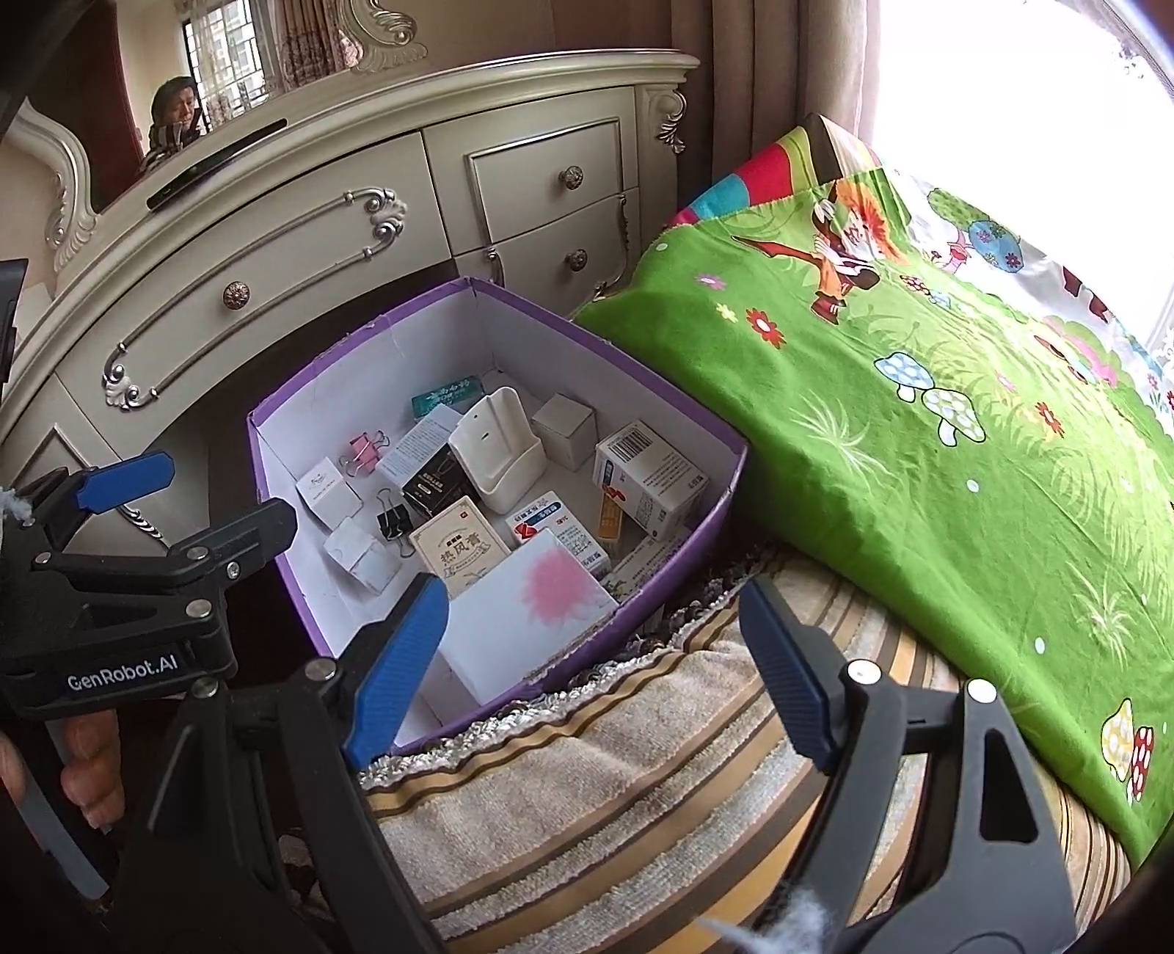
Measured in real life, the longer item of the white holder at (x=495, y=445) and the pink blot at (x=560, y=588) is the white holder.
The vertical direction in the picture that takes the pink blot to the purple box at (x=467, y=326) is up.
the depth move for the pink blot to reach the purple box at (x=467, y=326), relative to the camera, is farther
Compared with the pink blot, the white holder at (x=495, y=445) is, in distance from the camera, farther.
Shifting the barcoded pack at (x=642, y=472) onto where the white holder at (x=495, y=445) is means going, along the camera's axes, 10.4 centimeters to the left, 1.8 centimeters up and 4.9 centimeters forward.
